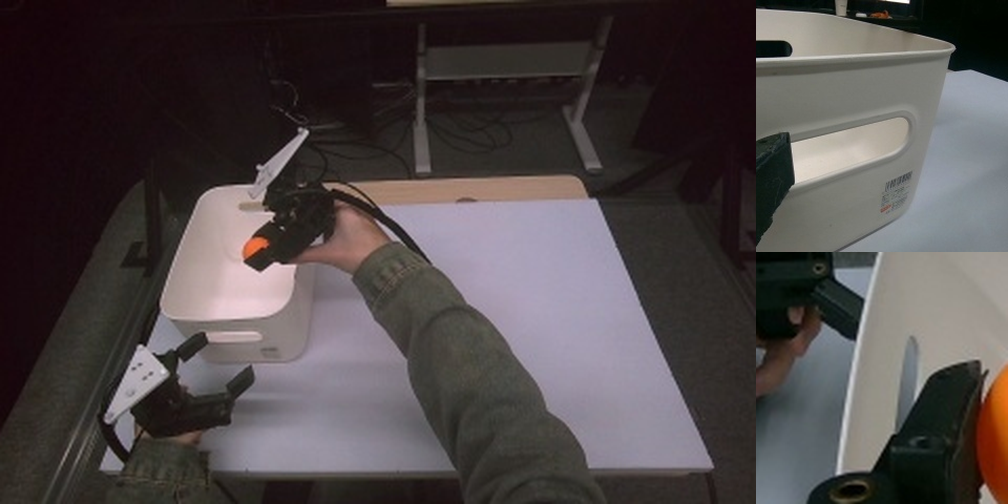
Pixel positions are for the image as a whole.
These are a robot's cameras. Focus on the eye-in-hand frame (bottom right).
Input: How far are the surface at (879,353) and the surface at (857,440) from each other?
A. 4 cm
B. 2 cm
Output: A
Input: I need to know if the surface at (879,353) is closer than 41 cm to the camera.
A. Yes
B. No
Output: A
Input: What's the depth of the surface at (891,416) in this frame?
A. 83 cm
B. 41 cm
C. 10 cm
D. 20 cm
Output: D
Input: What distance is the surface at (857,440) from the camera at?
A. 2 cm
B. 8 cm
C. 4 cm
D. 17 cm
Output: D
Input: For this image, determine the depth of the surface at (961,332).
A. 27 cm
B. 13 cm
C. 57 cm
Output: A
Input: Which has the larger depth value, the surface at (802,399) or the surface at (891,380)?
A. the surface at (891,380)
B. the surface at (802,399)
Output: B
